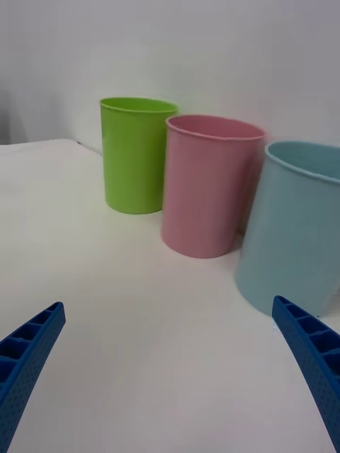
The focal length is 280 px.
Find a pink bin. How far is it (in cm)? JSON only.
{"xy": [205, 191], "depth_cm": 44.2}
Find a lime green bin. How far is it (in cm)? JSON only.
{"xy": [133, 159], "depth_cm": 55.4}
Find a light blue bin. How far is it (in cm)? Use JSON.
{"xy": [297, 241], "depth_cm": 33.8}
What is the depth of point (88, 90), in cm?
85.0
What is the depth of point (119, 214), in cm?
61.9
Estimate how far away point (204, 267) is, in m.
0.490
